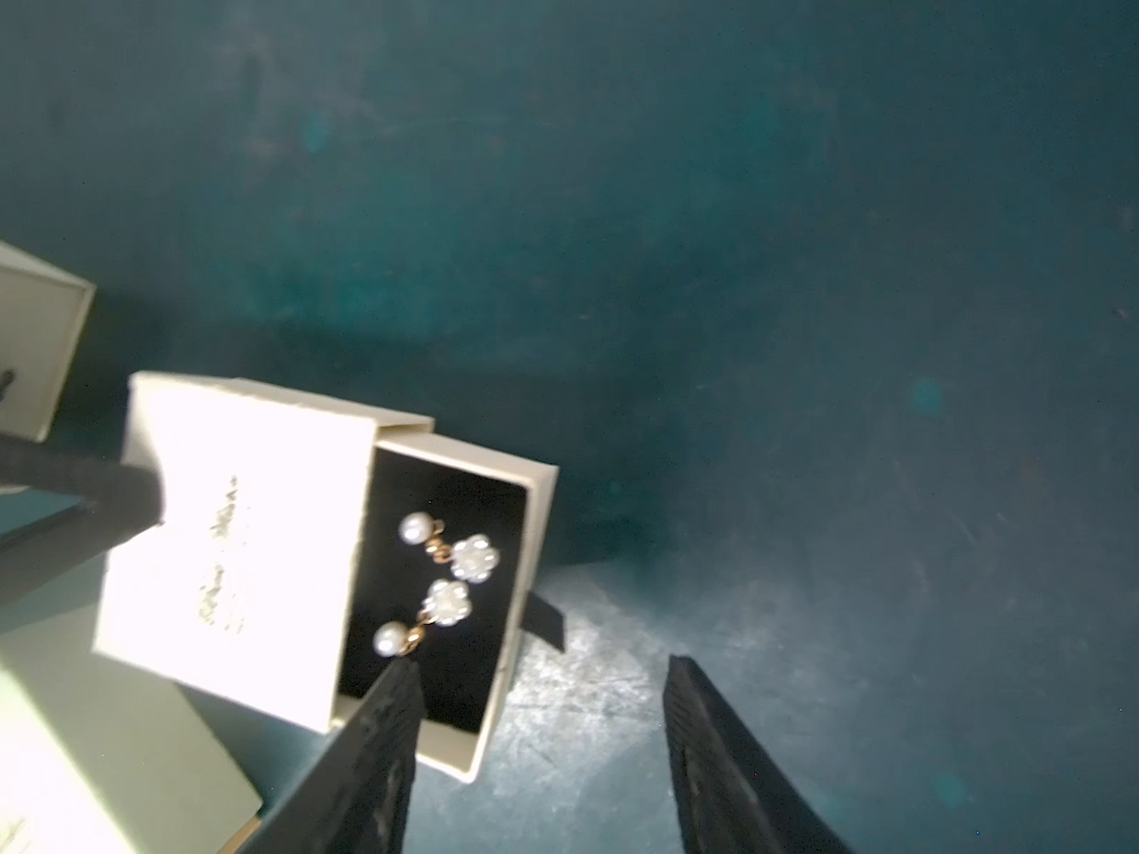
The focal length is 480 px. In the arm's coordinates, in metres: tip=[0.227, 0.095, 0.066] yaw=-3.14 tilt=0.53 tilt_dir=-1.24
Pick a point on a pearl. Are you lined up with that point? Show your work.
Pearl: pixel (416, 526)
Where the gripper would land: (558, 598)
Offset right in the image ≈ -0.040 m
Offset up in the image ≈ 0.022 m
Image right, in the arm's axes = (cos(yaw), sin(yaw)) = (cos(-3.14), sin(-3.14)) = (-1.000, -0.002)
Image up, in the arm's axes = (-sin(yaw), cos(yaw)) = (0.002, -1.000)
Move = offset right × image right + offset up × image up = -0.040 × (-1.000, -0.002) + 0.022 × (0.002, -1.000) = (0.040, -0.022) m
Target = tip + move = (0.227, 0.095) + (0.040, -0.022) = (0.267, 0.073) m
Length of the move = √(0.040² + (-0.022)²) = 0.046 m
Lined up (within 0.02 m)? 0.046 ≥ 0.02, so no
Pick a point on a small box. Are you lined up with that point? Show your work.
Small box: pixel (65, 754)
Where the gripper would land: (558, 598)
Offset right in the image ≈ -0.144 m
Offset up in the image ≈ -0.043 m
Image right, in the arm's axes = (cos(yaw), sin(yaw)) = (cos(-3.14), sin(-3.14)) = (-1.000, -0.002)
Image up, in the arm's axes = (-sin(yaw), cos(yaw)) = (0.002, -1.000)
Move = offset right × image right + offset up × image up = -0.144 × (-1.000, -0.002) + (-0.043) × (0.002, -1.000) = (0.144, 0.043) m
Target = tip + move = (0.227, 0.095) + (0.144, 0.043) = (0.371, 0.138) m
Length of the move = √(0.144² + 0.043²) = 0.150 m
Lined up (within 0.02 m)? 0.150 ≥ 0.02, so no
